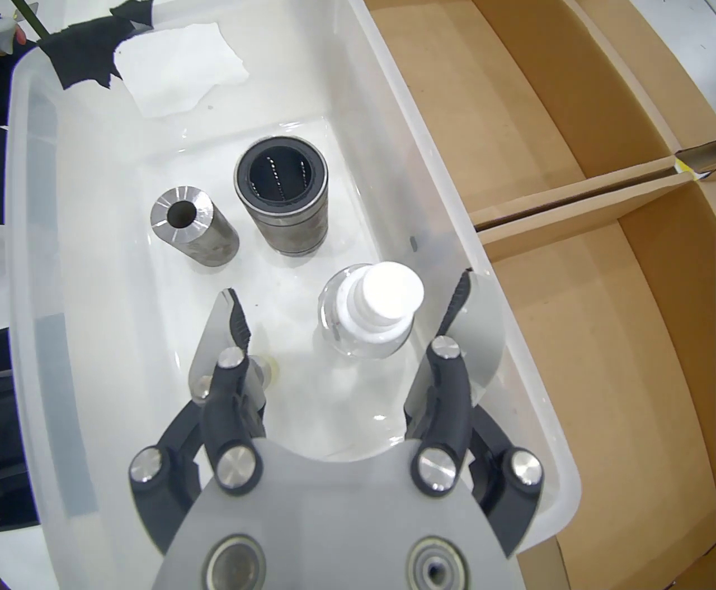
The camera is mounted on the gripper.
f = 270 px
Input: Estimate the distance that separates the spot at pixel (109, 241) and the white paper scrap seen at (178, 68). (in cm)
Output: 12.3 cm.
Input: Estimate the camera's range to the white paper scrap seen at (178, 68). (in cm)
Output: 16.1 cm.
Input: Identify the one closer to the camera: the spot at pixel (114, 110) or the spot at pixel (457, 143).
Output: The spot at pixel (114, 110).
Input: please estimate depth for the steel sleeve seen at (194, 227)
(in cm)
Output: 15.7 cm.
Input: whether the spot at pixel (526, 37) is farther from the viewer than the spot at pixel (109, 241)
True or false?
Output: True.
